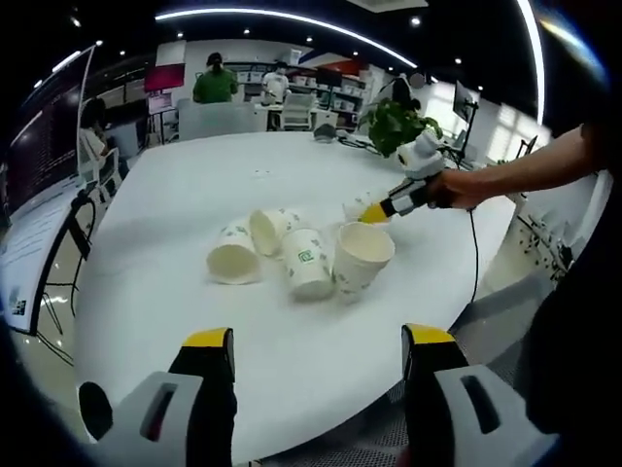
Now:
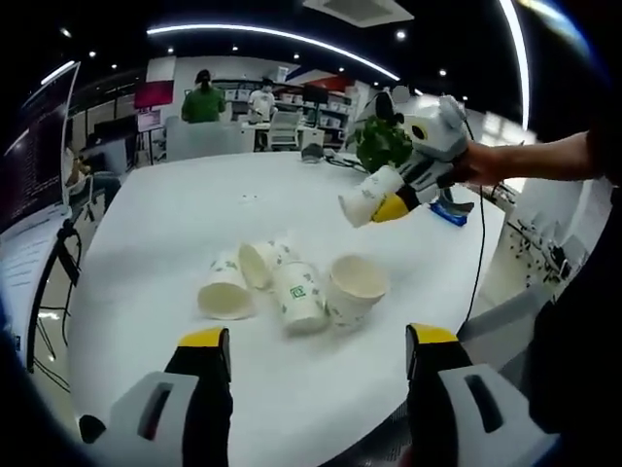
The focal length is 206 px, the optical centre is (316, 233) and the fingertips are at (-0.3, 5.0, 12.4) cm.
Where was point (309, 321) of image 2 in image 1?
[316, 285]
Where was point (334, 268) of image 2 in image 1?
[342, 234]
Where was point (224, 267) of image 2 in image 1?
[235, 231]
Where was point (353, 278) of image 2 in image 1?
[360, 242]
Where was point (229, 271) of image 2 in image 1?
[239, 236]
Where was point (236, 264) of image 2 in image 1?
[246, 229]
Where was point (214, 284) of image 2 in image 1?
[223, 246]
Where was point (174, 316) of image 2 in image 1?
[183, 281]
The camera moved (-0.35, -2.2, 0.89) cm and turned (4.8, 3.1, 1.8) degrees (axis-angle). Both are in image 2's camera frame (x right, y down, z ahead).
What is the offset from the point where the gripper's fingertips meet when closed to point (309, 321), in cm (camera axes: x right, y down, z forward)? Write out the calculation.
Same point in image 1: (316, 285)
Lens distortion: too large to triangulate
Estimated depth ≈ 24.2 cm
Right of the camera ≈ -0.9 cm
Down from the camera ≈ 10.9 cm
From the fingertips = (right, down, depth) - fingertips = (-0.9, 10.9, 24.2) - (-0.3, 5.0, 12.4) = (-0.6, 5.9, 11.8) cm
Between the fingers? no
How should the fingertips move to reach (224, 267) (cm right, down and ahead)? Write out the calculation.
Same point in image 1: (235, 231)
Lens distortion: too large to triangulate
Estimated depth ≈ 26.2 cm
Right of the camera ≈ -12.6 cm
Down from the camera ≈ 4.6 cm
From the fingertips = (right, down, depth) - fingertips = (-12.6, 4.6, 26.2) - (-0.3, 5.0, 12.4) = (-12.3, -0.4, 13.8) cm
Between the fingers? no
